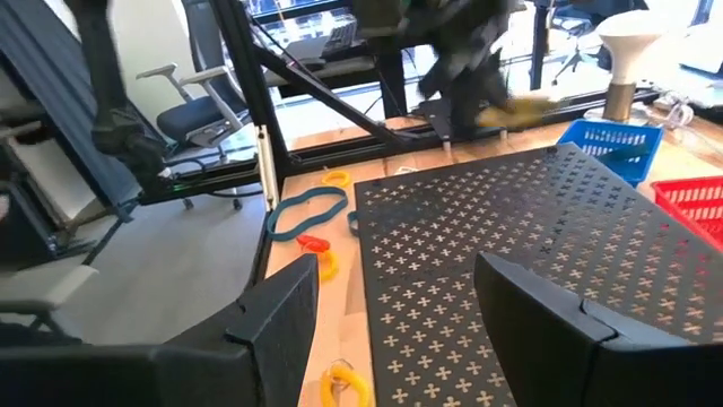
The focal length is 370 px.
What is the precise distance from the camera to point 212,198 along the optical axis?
245.7 centimetres

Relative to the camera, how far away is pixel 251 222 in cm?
213.5

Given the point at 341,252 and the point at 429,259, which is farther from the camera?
the point at 341,252

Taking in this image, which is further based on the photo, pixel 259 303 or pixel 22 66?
pixel 22 66

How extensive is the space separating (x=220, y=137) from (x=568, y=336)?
2351 mm

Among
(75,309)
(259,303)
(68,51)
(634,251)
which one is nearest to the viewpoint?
(259,303)

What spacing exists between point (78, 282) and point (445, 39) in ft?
2.468

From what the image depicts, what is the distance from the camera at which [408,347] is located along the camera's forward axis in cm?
20.6

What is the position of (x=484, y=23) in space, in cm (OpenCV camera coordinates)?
(12.4, -19.4, 39.3)

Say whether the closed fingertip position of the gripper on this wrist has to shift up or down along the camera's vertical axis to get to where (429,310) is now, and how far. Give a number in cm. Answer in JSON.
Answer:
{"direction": "down", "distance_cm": 4.7}

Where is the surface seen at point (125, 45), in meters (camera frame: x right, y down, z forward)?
(-1.781, -1.151, 2.656)

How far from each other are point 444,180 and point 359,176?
31.5cm

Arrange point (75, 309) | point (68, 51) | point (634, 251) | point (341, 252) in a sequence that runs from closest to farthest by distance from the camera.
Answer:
1. point (634, 251)
2. point (341, 252)
3. point (75, 309)
4. point (68, 51)

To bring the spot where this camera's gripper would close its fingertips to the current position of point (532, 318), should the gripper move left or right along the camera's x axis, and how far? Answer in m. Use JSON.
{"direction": "right", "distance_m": 0.023}

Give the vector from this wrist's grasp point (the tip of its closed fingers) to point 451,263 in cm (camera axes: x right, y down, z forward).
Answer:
(4.6, 2.3, 14.3)

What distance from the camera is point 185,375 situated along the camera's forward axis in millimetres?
40

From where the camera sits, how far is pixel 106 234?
2293 mm

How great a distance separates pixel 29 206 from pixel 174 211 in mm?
773

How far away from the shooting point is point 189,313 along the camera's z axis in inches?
62.92

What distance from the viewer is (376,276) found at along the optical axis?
0.254 metres

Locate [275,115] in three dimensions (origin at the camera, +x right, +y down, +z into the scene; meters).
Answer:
(-0.163, -0.152, 0.638)

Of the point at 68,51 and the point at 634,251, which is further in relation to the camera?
the point at 68,51

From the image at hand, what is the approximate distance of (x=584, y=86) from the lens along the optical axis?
769 mm

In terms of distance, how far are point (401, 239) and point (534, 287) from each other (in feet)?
0.664

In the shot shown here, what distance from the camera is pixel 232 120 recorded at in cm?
211.5

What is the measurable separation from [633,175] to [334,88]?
82.4 centimetres

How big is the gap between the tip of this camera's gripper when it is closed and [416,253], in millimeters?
160
